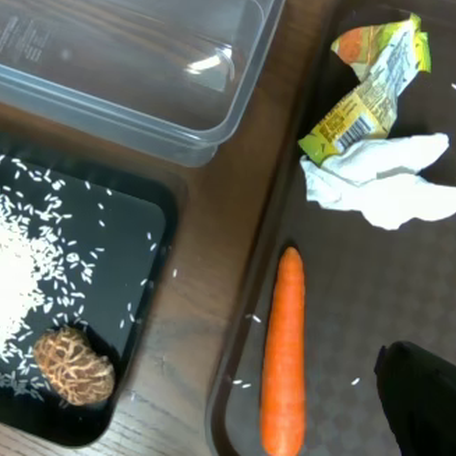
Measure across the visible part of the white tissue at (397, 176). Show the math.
Real span ≈ 5.9 cm
Edge pixels: (390, 140), (407, 221)
Span in pixels = √((407 - 390)² + (221 - 140)²) = 83 px
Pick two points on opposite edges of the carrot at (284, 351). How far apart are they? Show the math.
Real span ≈ 2.6 cm
Edge pixels: (265, 351), (303, 351)
Span in pixels = 303 - 265 = 38 px
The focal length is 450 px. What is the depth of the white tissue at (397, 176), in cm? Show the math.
Distance = focal length × real span / span in pixels = 450 × 5.9 / 83 = 32.0 cm
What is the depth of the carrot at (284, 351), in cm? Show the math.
Distance = focal length × real span / span in pixels = 450 × 2.6 / 38 = 30.8 cm
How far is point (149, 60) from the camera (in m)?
0.379
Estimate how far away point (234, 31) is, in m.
0.356
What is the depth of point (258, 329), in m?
0.333
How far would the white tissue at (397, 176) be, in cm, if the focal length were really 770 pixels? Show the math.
Distance = focal length × real span / span in pixels = 770 × 5.9 / 83 = 54.7 cm
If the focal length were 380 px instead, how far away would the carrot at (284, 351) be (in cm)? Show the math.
Distance = focal length × real span / span in pixels = 380 × 2.6 / 38 = 26.0 cm
